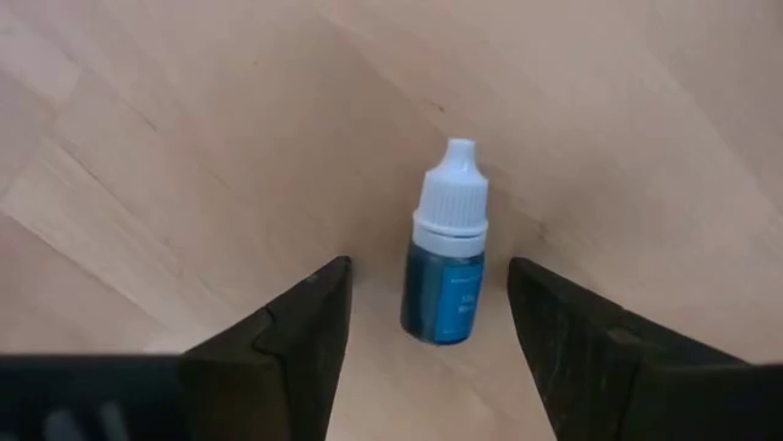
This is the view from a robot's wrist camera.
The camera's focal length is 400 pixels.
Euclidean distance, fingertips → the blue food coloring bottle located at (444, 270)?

About 2 centimetres from the blue food coloring bottle located at (444, 270).

